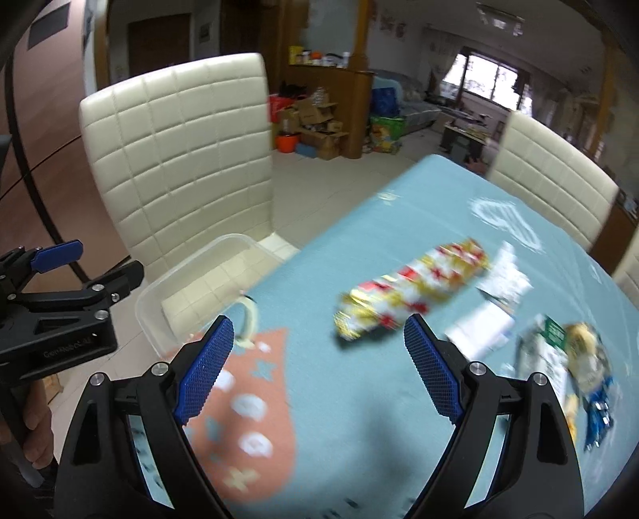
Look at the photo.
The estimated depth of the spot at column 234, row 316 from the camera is 0.6 feet.
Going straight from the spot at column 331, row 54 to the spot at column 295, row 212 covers 6.2 feet.
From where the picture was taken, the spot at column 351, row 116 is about 6.3 feet away.
